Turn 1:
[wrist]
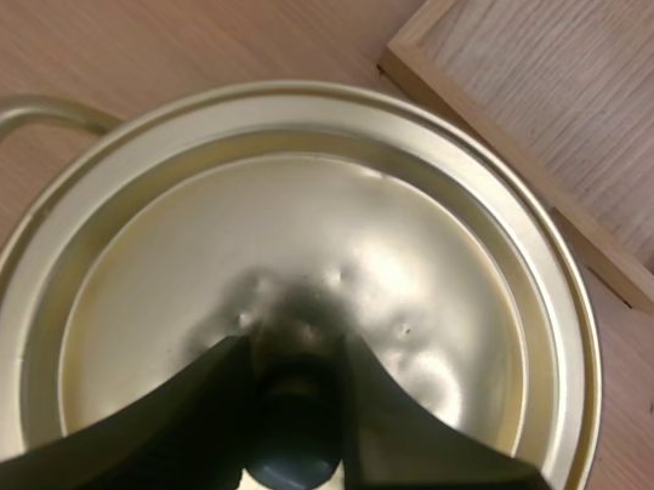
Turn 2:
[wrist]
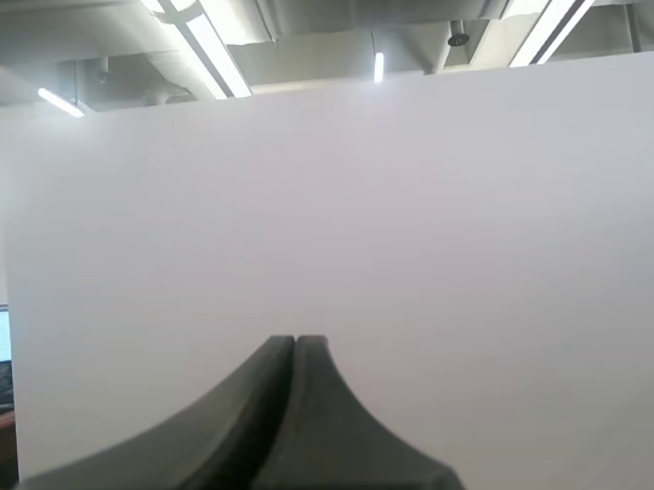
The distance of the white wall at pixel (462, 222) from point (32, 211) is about 0.58 m.
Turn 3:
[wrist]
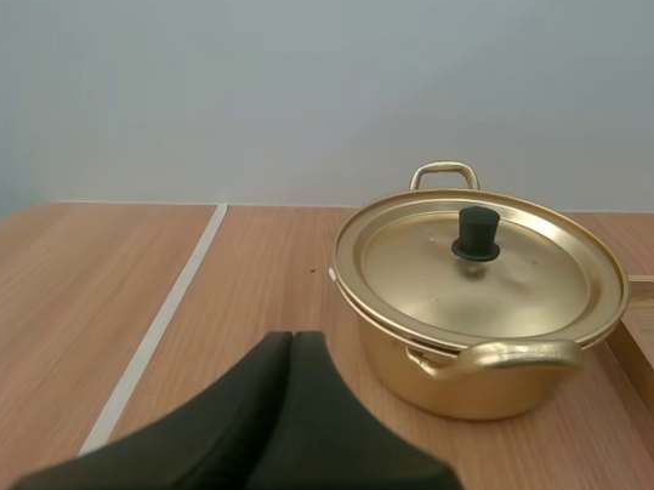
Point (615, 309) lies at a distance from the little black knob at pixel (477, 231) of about 0.08 m.
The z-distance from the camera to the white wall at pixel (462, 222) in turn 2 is 0.61 m.
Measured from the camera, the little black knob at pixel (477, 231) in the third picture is 0.26 m away.
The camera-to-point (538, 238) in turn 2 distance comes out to 0.60 m.
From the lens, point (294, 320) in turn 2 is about 0.62 m away.
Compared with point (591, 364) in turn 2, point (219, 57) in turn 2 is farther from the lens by 2.16 m.
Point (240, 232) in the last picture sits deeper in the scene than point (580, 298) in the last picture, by 0.21 m.
